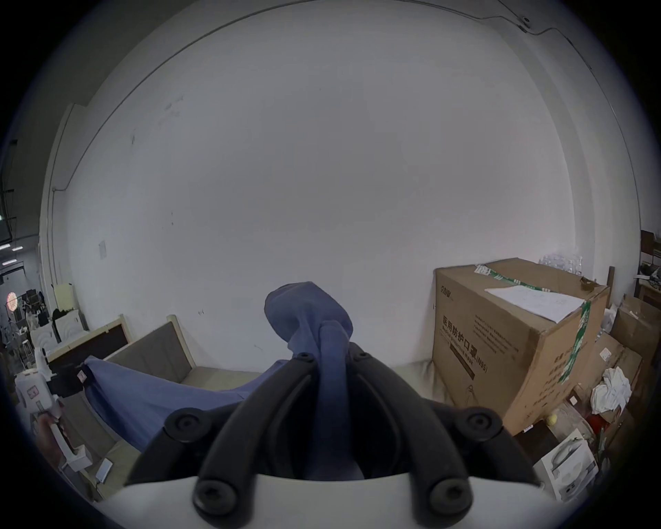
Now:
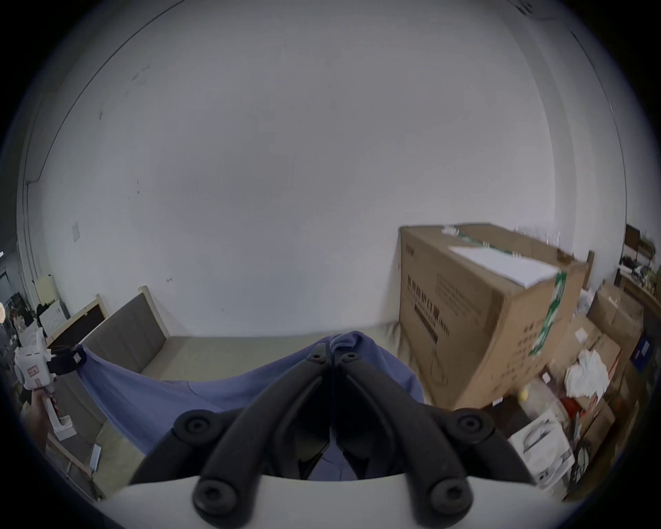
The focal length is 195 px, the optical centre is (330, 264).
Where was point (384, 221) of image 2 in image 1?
[420, 263]
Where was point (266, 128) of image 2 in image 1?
[306, 171]
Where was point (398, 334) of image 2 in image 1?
[432, 372]
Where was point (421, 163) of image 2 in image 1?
[453, 204]
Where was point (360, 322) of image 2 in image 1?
[394, 361]
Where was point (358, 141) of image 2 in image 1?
[394, 185]
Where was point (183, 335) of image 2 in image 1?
[210, 366]
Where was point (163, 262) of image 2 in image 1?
[195, 294]
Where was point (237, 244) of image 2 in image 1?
[275, 283]
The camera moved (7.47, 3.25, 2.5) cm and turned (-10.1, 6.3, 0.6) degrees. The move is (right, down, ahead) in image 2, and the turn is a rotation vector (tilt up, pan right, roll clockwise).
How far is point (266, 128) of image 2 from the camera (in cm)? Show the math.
Same point in image 1: (306, 171)
Lens distortion: too large to triangulate
Depth ≈ 65.6 cm
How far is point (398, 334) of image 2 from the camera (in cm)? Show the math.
Same point in image 1: (432, 372)
Lens distortion: too large to triangulate
Depth ≈ 88.7 cm
